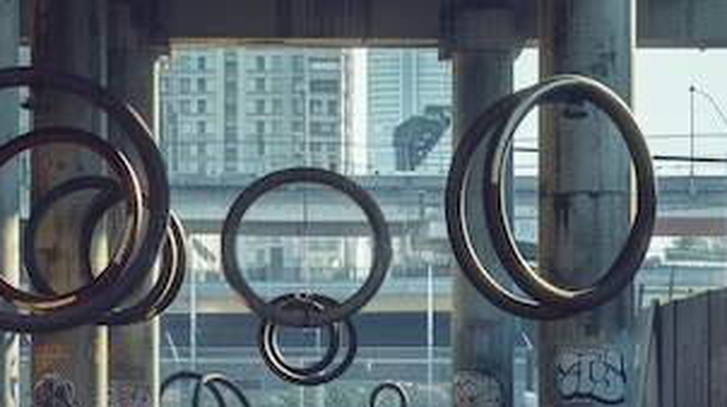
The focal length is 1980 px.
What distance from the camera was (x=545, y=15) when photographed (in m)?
34.9

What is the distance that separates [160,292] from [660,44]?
22.2 meters

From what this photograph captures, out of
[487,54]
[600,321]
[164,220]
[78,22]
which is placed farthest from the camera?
[487,54]

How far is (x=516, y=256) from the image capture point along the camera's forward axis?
23.7 m

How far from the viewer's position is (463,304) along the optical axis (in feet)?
170

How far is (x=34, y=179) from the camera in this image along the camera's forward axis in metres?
39.2

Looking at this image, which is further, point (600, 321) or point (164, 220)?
point (600, 321)

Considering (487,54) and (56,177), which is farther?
(487,54)

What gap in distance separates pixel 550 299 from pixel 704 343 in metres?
25.2

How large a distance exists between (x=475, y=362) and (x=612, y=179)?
18.0 meters

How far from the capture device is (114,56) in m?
49.9

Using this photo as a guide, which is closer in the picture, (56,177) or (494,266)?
(56,177)

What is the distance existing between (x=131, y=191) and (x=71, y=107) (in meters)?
16.3

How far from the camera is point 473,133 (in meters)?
24.3

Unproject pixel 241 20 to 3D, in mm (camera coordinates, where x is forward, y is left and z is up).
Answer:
(51105, 3135, 4713)

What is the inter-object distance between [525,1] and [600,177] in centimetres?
1781

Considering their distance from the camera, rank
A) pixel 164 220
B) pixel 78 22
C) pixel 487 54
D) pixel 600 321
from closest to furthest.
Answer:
pixel 164 220 → pixel 600 321 → pixel 78 22 → pixel 487 54

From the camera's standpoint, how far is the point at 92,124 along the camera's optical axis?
40146 mm

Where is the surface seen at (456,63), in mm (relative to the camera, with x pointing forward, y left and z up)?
(51042, -2376, 3581)

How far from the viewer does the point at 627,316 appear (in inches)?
1359

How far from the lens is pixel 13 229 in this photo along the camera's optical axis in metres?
32.0

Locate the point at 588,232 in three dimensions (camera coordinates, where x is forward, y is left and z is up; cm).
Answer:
(3372, -382, -49)

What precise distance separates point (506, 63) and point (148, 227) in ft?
93.4
